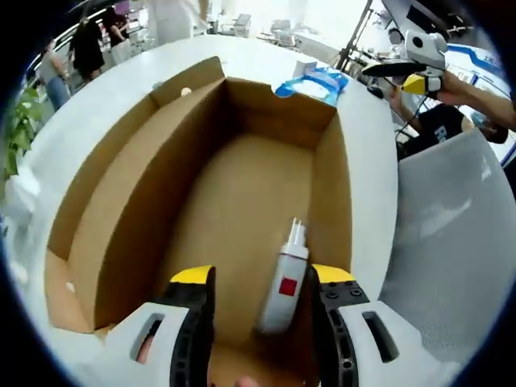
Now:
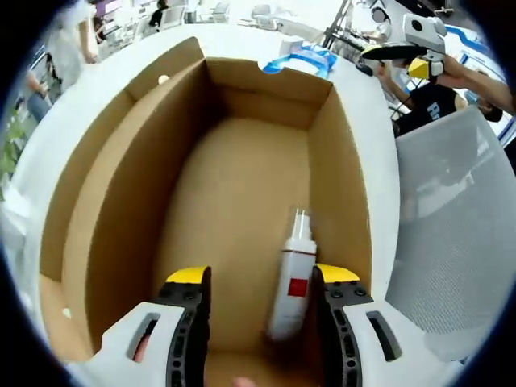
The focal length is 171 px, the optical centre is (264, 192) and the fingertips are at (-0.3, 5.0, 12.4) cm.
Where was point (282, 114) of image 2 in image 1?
[291, 134]
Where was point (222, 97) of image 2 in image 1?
[238, 114]
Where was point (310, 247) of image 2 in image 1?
[303, 252]
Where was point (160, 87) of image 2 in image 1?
[182, 100]
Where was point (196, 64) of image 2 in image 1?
[217, 82]
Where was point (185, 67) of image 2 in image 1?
[206, 84]
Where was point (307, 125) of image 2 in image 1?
[313, 145]
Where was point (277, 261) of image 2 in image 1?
[273, 263]
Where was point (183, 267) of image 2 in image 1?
[188, 266]
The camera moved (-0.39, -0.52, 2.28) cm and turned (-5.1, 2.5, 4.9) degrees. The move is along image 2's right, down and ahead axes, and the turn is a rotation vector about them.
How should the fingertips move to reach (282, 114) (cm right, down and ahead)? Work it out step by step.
Match in image 1: (291, 134)
Lens distortion: small
Without the rotation = (291, 134) rotated by (5.1, -2.5, -4.9) degrees = (278, 115)
Disparity in x = 278 - 282 = -4 px, too small to triangulate
Depth by eye ~ 20.8 cm
Right of the camera ~ 2.4 cm
Down from the camera ~ -10.2 cm
From the fingertips = (right, down, depth) - fingertips = (2.4, -10.2, 20.8) - (-0.3, 5.0, 12.4) = (2.7, -15.2, 8.4) cm
Would closing now pinch that exact spot? no
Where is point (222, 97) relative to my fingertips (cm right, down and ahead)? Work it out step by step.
Match in image 1: (238, 114)
Lens distortion: too large to triangulate
Depth by eye ~ 18.9 cm
Right of the camera ~ -5.3 cm
Down from the camera ~ -12.0 cm
From the fingertips = (right, down, depth) - fingertips = (-5.3, -12.0, 18.9) - (-0.3, 5.0, 12.4) = (-5.0, -17.0, 6.5) cm
Would closing now pinch that exact spot? no
